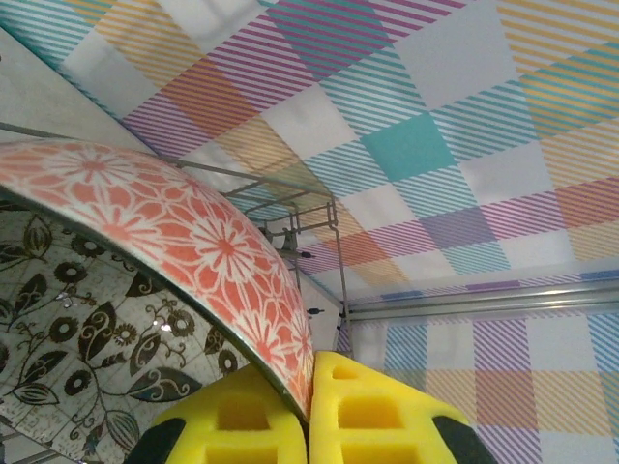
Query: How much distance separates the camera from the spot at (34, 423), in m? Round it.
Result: 0.12 meters.
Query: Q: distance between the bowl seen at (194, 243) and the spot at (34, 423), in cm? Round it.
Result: 10 centimeters.
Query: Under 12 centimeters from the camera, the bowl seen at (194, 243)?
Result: Yes.
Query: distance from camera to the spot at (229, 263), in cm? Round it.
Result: 7 centimeters.
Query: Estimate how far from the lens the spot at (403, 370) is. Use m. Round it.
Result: 0.74 meters.
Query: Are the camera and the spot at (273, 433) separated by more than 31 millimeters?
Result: Yes.
